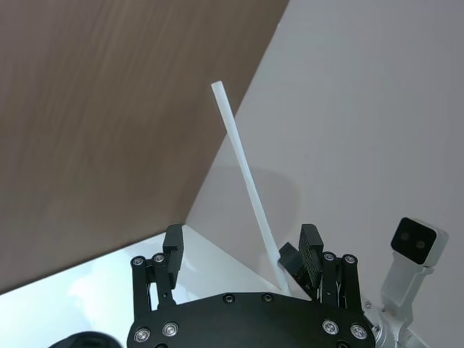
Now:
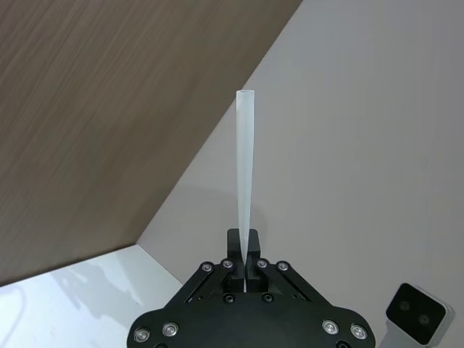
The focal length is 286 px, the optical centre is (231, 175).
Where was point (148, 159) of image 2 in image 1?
[181, 147]
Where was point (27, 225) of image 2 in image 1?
[97, 212]
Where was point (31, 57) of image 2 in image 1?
[80, 82]
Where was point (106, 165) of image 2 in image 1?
[147, 157]
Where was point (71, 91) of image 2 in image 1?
[111, 102]
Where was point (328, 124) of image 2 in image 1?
[343, 88]
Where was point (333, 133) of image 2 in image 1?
[349, 96]
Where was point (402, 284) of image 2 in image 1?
[402, 219]
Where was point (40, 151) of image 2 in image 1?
[97, 152]
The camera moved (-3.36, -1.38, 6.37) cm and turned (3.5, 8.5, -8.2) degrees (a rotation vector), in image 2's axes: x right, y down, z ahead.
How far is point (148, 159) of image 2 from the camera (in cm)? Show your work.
In image 1: (181, 147)
Lens distortion: small
With the camera's turn undone = (181, 147) rotated by (-3.5, -8.5, 8.2) degrees = (140, 154)
Parallax in x = 140 − 148 = -8 px, too small to triangulate
Estimated depth ≈ 52.6 cm
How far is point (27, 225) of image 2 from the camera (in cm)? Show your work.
In image 1: (97, 212)
Lens distortion: small
With the camera's turn undone = (97, 212) rotated by (-3.5, -8.5, 8.2) degrees = (34, 209)
Parallax in y = 209 − 225 = -16 px
Pixels from centre = 209 − 175 = 34 px
Depth = (focal length × move down − pixels from centre × move ahead) ÷ parallax = (286 × (-1.38) − 34 × 6.37) ÷ (-16) = (-394.68 − 216.58) ÷ (-16) = -611.26 ÷ (-16) = 38.2 cm
